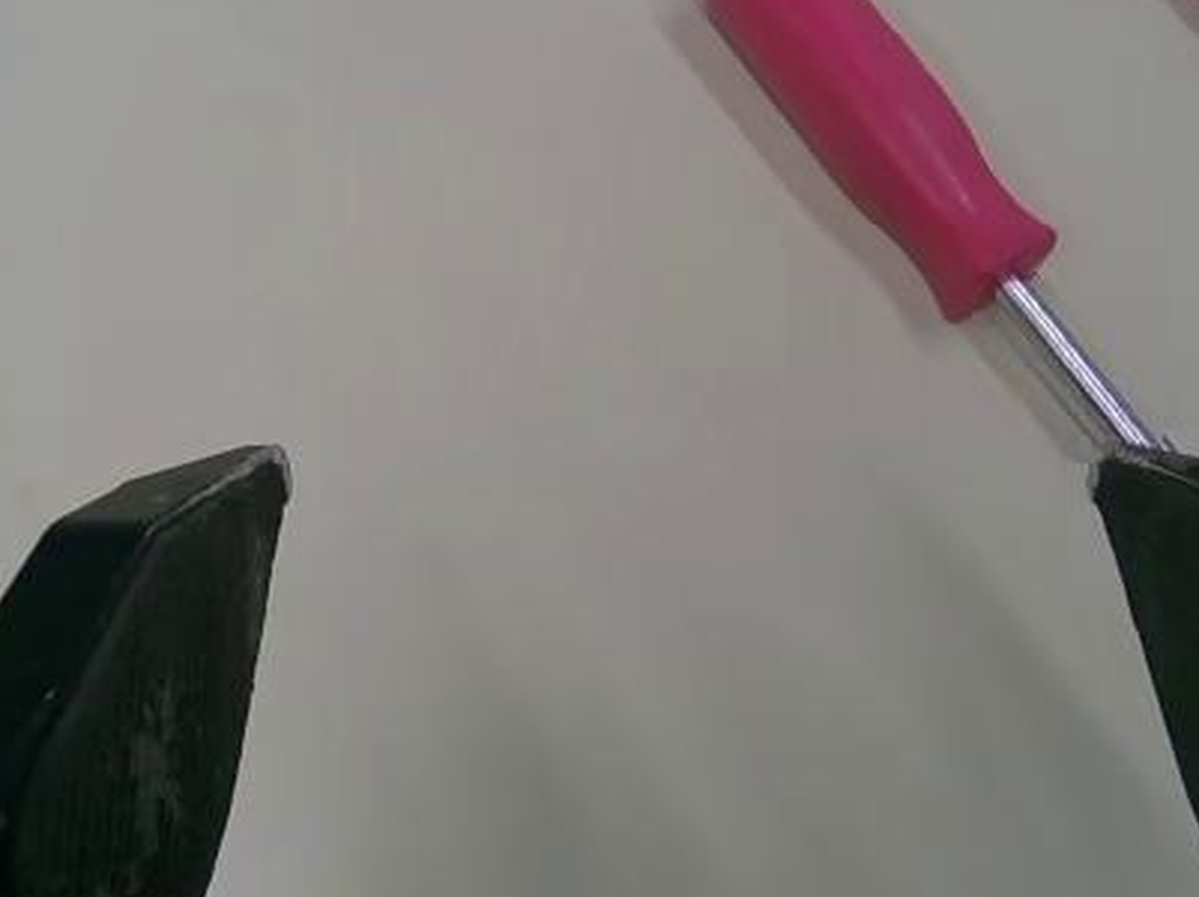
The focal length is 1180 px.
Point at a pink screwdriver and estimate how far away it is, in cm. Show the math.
Location: (874, 145)
Edge pixels: (886, 228), (980, 155)
Apparent size = sqrt((980 - 886)^2 + (228 - 155)^2) = 119 px
Physical size: about 2.0 cm
Depth = focal length * physical size / apparent size = 1180 * 2.0 / 119 = 19.8 cm
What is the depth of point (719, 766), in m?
0.166
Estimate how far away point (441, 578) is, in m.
0.179
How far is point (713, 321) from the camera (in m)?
0.203
